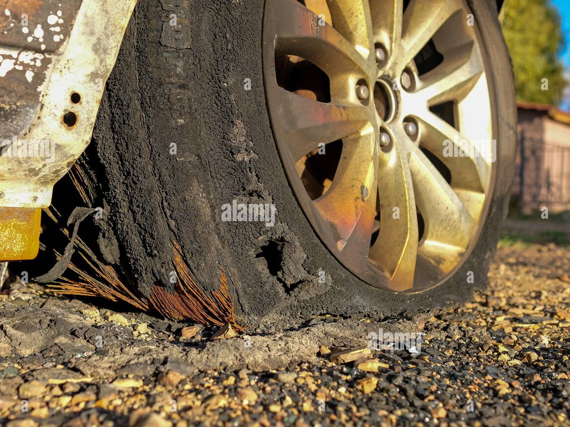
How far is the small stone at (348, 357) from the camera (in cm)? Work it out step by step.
Endpoints: (329, 359), (371, 353)
Real size ≈ 3.6 cm
Size in the image = √((371 - 329)² + (359 - 353)²) = 42 px
Focal length ≈ 560 px
Depth = focal length × real size / size in the image = 560 × 3.6 / 42 = 48.0 cm
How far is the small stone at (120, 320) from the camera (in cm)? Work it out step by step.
Endpoints: (108, 316), (130, 324)
Real size ≈ 2.2 cm
Size in the image = √((130 - 108)² + (324 - 316)²) = 23 px
Depth = focal length × real size / size in the image = 560 × 2.2 / 23 = 53.6 cm
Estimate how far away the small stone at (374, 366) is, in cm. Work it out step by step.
Endpoints: (356, 366), (388, 366)
Real size ≈ 2.6 cm
Size in the image = 388 - 356 = 32 px
Depth = focal length × real size / size in the image = 560 × 2.6 / 32 = 45.5 cm
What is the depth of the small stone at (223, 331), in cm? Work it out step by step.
Endpoints: (210, 339), (237, 332)
Real size ≈ 2.5 cm
Size in the image = √((237 - 210)² + (339 - 332)²) = 28 px
Depth = focal length × real size / size in the image = 560 × 2.5 / 28 = 50.0 cm
